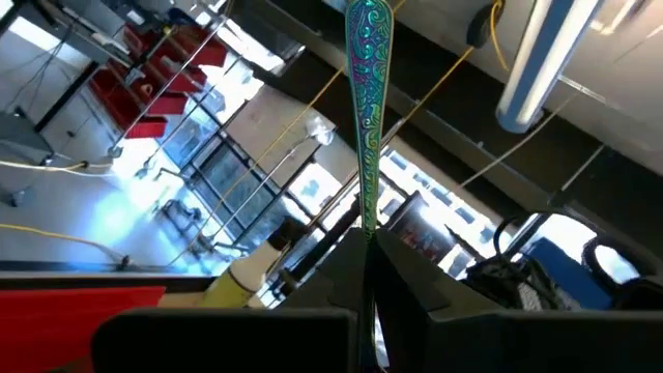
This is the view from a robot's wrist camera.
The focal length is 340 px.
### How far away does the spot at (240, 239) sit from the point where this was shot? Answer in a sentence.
The scene depth at the spot at (240, 239) is 3.50 meters.

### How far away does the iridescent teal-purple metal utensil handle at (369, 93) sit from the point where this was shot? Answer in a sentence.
The scene depth at the iridescent teal-purple metal utensil handle at (369, 93) is 0.10 meters.

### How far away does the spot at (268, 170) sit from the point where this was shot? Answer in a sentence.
The scene depth at the spot at (268, 170) is 3.50 meters.

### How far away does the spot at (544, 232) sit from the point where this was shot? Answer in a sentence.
The scene depth at the spot at (544, 232) is 2.79 meters.

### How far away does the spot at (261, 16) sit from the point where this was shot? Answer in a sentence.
The scene depth at the spot at (261, 16) is 3.87 meters.

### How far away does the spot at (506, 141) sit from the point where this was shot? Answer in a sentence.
The scene depth at the spot at (506, 141) is 3.02 meters.

